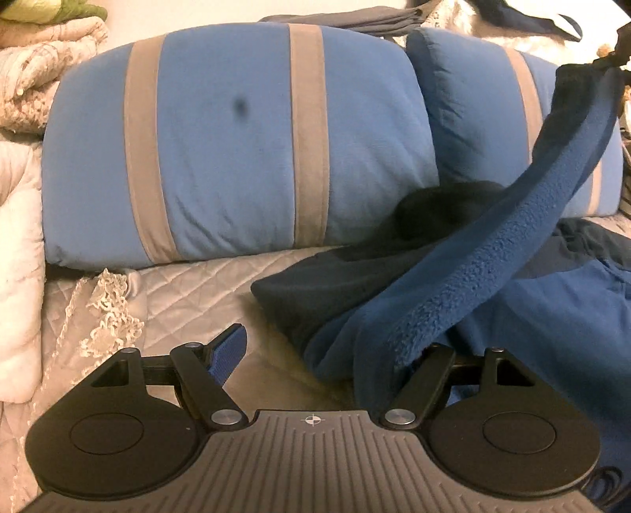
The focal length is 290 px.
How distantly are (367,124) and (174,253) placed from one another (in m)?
0.297

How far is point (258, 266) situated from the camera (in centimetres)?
36.5

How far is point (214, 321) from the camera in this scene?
0.966 ft

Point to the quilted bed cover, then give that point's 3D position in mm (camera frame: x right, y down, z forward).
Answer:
(177, 292), at (-171, 38, 335)

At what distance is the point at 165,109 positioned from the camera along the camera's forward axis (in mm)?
275

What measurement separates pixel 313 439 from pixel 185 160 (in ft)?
1.064

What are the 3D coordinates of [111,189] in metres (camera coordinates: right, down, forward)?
(-0.245, -0.088, 0.282)

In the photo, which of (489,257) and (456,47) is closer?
(489,257)

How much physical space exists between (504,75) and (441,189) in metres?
0.246

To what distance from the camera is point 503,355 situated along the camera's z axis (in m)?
0.081

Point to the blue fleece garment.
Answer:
(552, 316)

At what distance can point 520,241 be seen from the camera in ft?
0.335

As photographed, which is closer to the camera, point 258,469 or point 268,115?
point 258,469

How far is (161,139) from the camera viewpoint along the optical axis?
0.283m

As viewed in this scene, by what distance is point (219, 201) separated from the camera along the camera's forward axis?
323 millimetres

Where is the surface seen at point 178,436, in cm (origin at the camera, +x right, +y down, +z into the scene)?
(-2.9, 3.8, 5.0)

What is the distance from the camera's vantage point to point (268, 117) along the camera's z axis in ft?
0.997

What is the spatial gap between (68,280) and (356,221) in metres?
0.431
